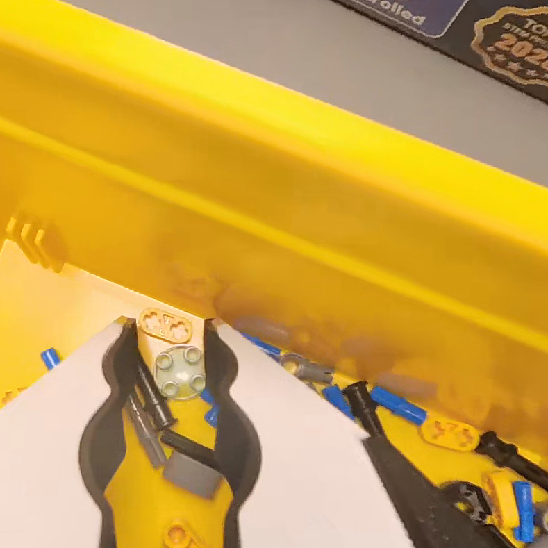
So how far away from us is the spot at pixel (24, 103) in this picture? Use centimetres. 8.0 centimetres
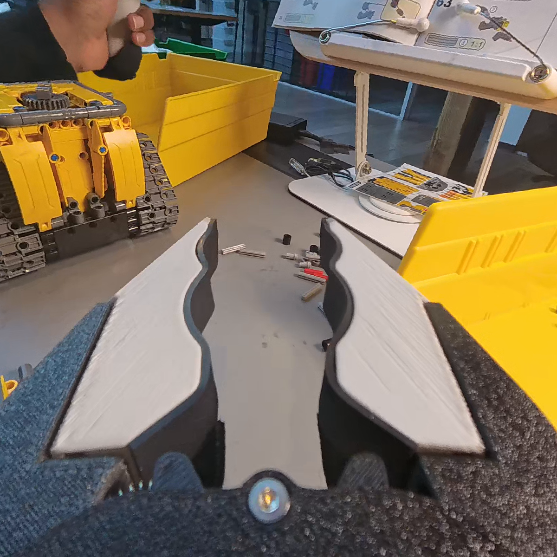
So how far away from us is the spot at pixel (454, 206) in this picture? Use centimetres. 21.1 centimetres
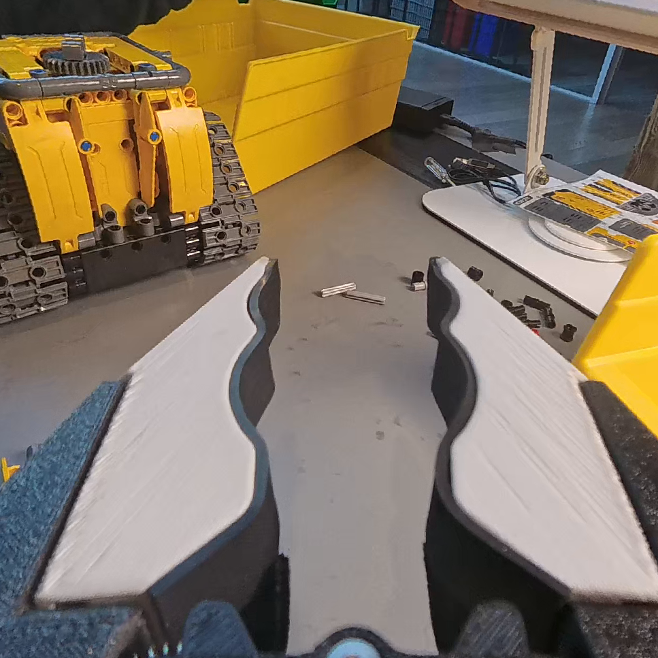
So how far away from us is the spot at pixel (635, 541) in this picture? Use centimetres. 6.6 centimetres
